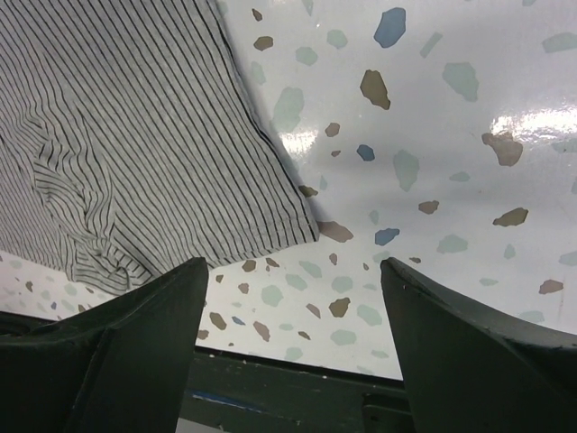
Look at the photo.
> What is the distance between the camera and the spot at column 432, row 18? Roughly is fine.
144 mm
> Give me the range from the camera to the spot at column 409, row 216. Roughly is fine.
190 mm
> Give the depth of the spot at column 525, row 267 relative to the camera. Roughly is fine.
180 mm
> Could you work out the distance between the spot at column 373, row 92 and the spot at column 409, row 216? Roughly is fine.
67 mm
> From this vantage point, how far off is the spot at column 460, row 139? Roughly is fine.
163 mm
